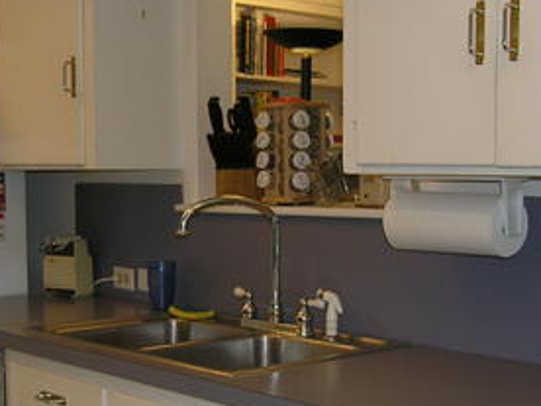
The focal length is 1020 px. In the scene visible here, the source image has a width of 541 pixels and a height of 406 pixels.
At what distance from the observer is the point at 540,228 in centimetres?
220

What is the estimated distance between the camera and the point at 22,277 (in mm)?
3558

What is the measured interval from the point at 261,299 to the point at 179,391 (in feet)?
2.57

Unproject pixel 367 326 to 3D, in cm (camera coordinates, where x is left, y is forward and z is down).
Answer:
(-25, 257, 31)

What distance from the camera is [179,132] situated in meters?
3.13

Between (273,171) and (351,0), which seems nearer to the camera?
(351,0)

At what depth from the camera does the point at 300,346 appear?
8.46 ft

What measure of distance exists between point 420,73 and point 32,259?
81.0 inches

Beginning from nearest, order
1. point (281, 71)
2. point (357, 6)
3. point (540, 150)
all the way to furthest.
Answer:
point (540, 150) → point (357, 6) → point (281, 71)

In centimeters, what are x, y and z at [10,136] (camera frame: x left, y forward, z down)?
(82, 331, -21)

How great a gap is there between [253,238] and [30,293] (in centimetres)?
107

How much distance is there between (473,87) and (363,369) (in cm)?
64

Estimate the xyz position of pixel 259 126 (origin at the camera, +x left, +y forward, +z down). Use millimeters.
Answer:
(29, 2926, -215)

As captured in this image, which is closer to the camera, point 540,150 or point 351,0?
point 540,150

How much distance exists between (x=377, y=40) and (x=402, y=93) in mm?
132

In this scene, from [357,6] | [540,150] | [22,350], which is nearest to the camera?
[540,150]

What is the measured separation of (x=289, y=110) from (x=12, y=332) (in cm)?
96

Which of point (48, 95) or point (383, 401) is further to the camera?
point (48, 95)

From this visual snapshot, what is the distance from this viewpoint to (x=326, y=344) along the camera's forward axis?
99.2 inches

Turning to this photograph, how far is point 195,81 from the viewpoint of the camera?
308 centimetres

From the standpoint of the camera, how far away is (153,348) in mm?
2511

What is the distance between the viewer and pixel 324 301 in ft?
8.50

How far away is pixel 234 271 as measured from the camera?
2983 mm
